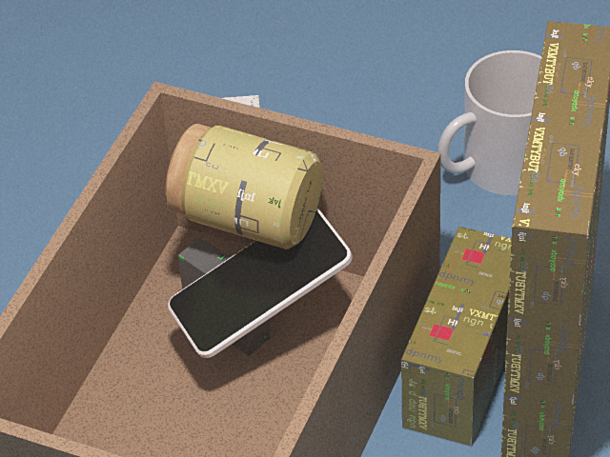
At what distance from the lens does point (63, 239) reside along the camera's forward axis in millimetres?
1582

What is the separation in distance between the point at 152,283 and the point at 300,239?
190mm

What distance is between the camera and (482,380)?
5.286 ft

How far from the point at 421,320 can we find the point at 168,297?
0.856 feet

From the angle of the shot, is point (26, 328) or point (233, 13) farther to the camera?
point (233, 13)

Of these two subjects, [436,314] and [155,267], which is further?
[155,267]

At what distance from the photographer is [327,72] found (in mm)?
1952

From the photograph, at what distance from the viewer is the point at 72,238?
1596 millimetres

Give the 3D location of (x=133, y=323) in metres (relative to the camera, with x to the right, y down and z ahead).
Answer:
(-0.150, 0.083, 1.738)

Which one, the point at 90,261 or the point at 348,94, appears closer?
the point at 90,261

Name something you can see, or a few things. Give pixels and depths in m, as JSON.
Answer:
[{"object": "mug", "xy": [493, 130], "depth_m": 1.774}, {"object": "phone", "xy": [255, 287], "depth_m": 1.643}]

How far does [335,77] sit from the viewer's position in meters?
1.947

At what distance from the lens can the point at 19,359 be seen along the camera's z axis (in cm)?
155.7

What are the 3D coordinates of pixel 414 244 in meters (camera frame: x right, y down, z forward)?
(0.089, 0.013, 1.621)

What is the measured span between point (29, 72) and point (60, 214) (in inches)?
7.94

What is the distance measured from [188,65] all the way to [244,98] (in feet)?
0.340

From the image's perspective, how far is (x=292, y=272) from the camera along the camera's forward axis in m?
1.640

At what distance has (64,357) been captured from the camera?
164.1 centimetres
